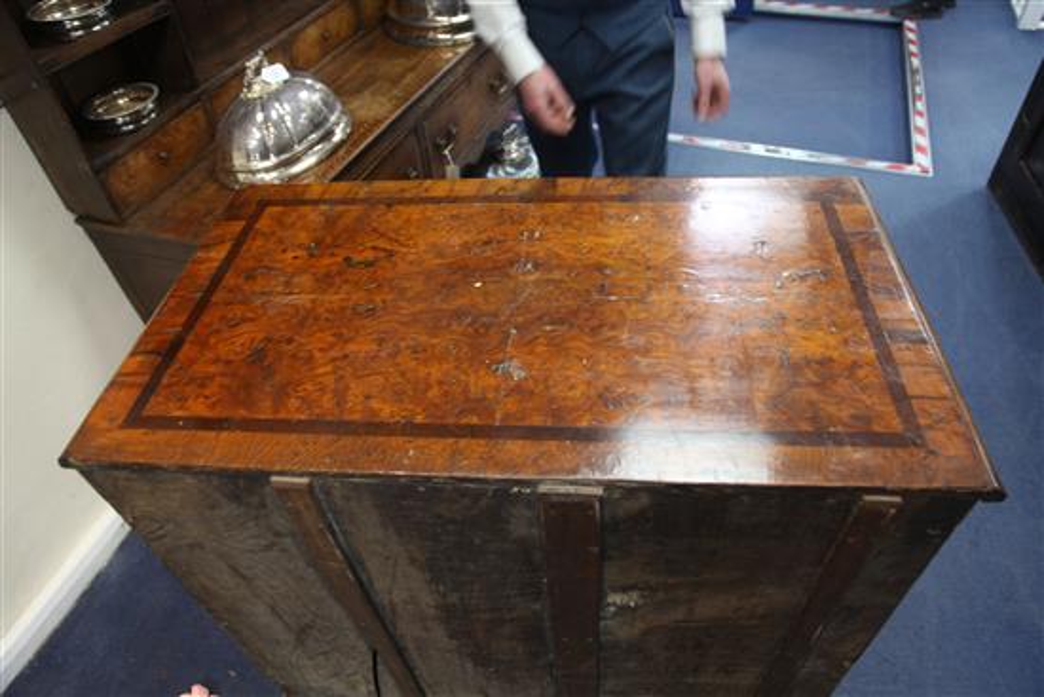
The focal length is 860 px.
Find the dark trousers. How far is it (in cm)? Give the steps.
Position in the image: (610, 99)
Endpoints: (606, 171), (653, 10)
Apparent size = √((653 - 606)² + (171 - 10)²) = 168 px
True size ≈ 36.7 cm
Distance = focal length × true size / apparent size = 860 × 36.7 / 168 = 187.9 cm
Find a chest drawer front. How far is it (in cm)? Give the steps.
Position in the image: (467, 114)
Endpoints: (433, 173), (500, 65)
Apparent size = √((500 - 433)² + (173 - 65)²) = 127 px
True size ≈ 36.7 cm
Distance = focal length × true size / apparent size = 860 × 36.7 / 127 = 248.5 cm
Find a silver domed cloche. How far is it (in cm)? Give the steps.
Position in the image: (278, 126)
Endpoints: (217, 173), (329, 88)
Apparent size = √((329 - 217)² + (173 - 88)²) = 141 px
True size ≈ 31.1 cm
Distance = focal length × true size / apparent size = 860 × 31.1 / 141 = 189.7 cm
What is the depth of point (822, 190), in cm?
153.5
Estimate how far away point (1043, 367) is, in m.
2.29
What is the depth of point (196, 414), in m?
1.29
